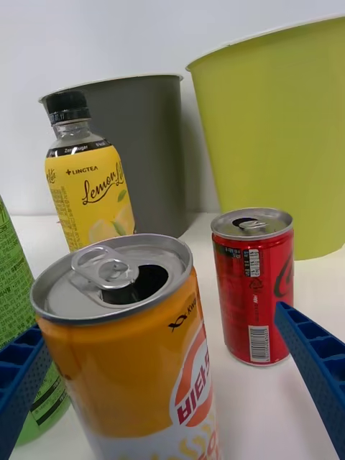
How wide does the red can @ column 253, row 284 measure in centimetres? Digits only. 5.0
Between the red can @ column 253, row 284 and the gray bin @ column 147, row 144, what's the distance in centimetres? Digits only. 24.7
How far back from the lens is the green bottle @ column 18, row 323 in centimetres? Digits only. 16.2
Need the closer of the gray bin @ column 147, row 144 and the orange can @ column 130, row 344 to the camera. orange can
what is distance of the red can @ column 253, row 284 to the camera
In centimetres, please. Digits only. 17.5
